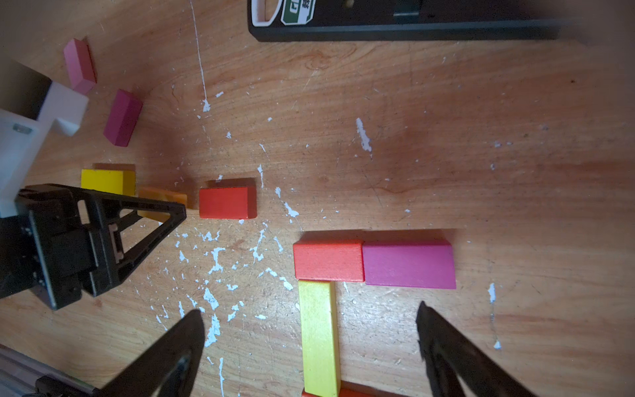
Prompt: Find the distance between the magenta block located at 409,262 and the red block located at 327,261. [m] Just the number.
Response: 0.062

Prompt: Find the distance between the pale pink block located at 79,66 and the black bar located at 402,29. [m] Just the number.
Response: 0.418

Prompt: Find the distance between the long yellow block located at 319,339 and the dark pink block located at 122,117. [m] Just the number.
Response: 0.325

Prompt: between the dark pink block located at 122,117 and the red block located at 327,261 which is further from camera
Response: dark pink block

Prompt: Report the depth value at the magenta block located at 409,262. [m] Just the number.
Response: 0.160

